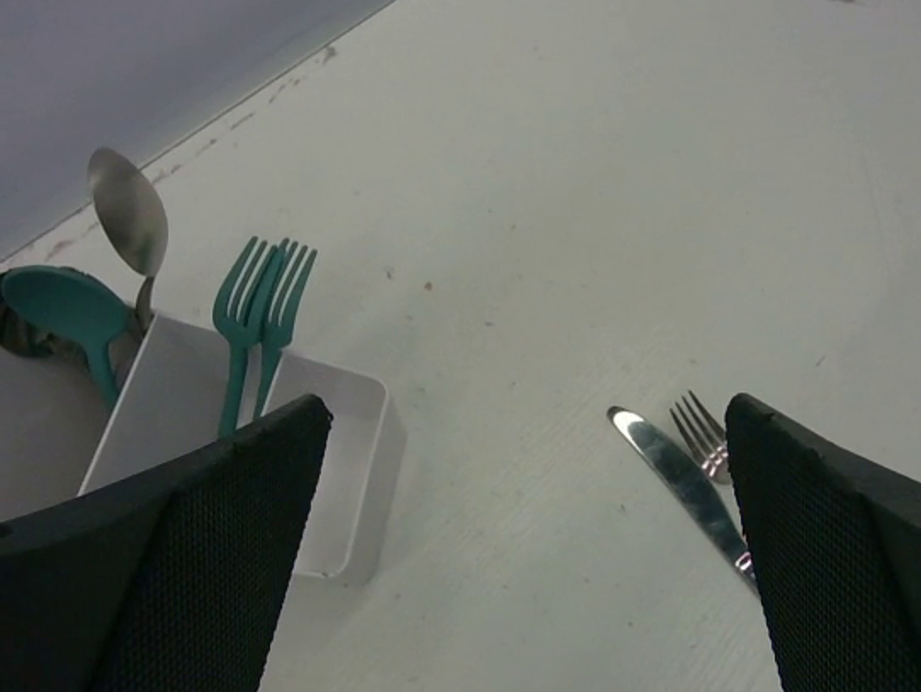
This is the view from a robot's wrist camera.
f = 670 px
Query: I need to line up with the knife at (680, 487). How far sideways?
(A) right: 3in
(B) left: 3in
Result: A
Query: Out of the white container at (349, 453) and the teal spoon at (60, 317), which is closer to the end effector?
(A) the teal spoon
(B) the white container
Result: A
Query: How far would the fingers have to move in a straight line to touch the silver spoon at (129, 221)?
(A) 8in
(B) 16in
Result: A
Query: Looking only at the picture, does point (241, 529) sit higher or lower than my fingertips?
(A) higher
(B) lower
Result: B
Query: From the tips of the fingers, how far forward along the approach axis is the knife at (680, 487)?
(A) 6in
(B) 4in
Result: B
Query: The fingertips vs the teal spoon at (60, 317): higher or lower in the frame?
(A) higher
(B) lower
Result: B
